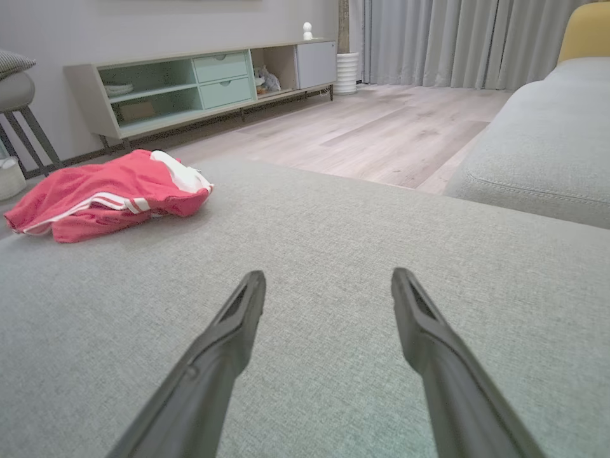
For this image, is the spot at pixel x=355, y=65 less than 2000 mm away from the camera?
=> No
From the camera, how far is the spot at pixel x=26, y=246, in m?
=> ~0.352 m
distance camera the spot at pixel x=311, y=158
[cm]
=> ~168.1 cm
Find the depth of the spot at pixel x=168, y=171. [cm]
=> ~37.9 cm
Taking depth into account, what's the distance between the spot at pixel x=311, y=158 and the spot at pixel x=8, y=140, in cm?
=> ~157.3 cm
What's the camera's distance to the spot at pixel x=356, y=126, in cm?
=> ~216.8 cm
